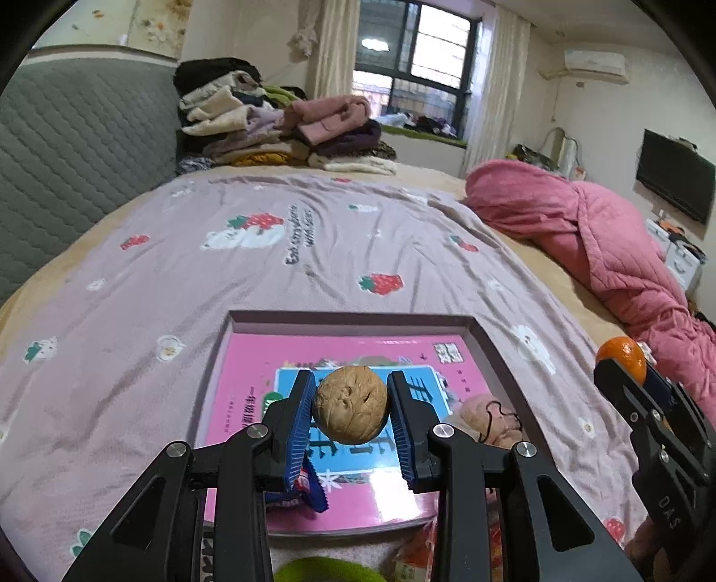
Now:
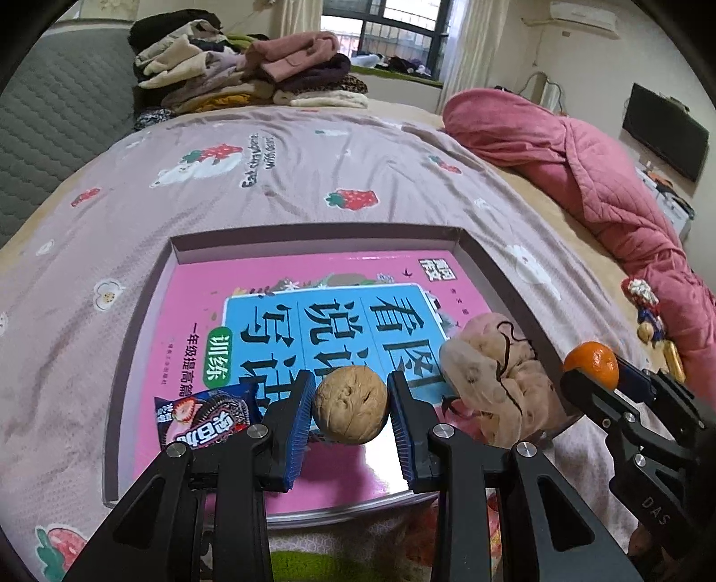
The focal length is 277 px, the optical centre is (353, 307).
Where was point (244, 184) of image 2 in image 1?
[288, 260]
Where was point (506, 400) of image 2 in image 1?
hidden
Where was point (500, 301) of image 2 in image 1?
[498, 381]
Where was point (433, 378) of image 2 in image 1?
hidden
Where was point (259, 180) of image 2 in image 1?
[301, 258]
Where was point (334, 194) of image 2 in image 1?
[365, 277]
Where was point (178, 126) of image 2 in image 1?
[221, 181]
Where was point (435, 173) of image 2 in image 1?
[455, 254]
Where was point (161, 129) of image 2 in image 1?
[204, 180]
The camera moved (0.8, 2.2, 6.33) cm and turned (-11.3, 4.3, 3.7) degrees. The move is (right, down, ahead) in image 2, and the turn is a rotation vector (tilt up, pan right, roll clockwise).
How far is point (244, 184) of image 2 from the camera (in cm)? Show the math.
Same point in image 1: (288, 260)
Lens distortion: too large to triangulate
Depth ~ 33.5 cm
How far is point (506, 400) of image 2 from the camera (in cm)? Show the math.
Same point in image 1: hidden, so can't triangulate
Depth ~ 11.6 cm
